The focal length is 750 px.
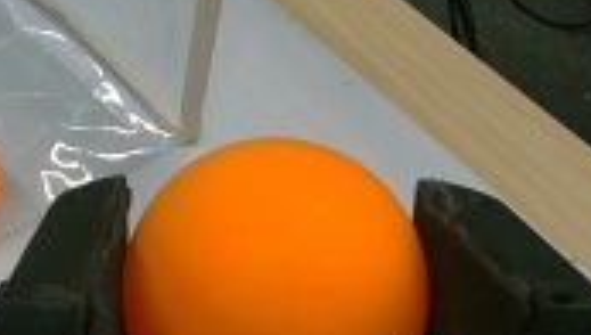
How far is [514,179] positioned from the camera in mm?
422

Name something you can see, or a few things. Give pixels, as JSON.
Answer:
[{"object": "orange ball", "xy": [275, 288]}]

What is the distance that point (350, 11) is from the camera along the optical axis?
0.480 meters

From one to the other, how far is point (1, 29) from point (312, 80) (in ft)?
0.546

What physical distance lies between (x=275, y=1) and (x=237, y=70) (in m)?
0.063

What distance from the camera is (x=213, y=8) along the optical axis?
30.2cm

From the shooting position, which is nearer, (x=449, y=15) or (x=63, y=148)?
(x=63, y=148)

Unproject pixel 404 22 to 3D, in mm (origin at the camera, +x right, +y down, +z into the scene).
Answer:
(68, -92, 486)

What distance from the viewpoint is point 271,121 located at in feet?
1.252

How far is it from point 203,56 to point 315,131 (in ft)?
0.281

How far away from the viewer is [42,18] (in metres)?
0.387

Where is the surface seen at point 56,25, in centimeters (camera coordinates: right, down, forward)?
(-12.7, -7.6, 38.6)

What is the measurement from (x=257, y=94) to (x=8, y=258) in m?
0.156

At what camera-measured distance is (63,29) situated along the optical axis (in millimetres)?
386

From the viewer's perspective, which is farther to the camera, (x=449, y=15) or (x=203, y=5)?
(x=449, y=15)

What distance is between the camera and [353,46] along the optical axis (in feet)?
1.512

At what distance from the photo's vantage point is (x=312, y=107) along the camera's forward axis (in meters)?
0.394
